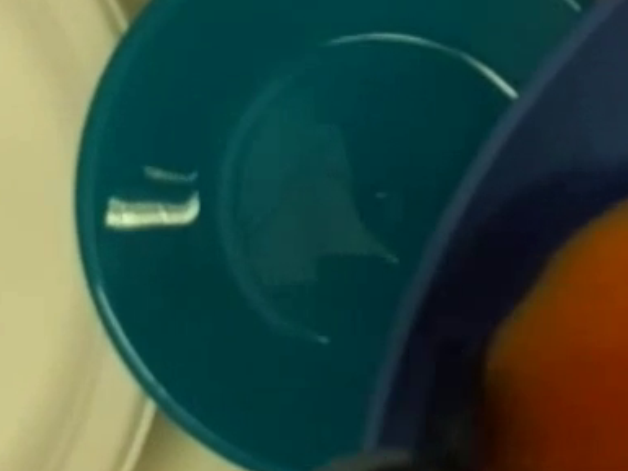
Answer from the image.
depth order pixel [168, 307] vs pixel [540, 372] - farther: Pixel [168, 307]
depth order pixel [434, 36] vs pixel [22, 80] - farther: Pixel [22, 80]
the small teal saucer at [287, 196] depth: 20.8 cm
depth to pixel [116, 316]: 20.5 cm
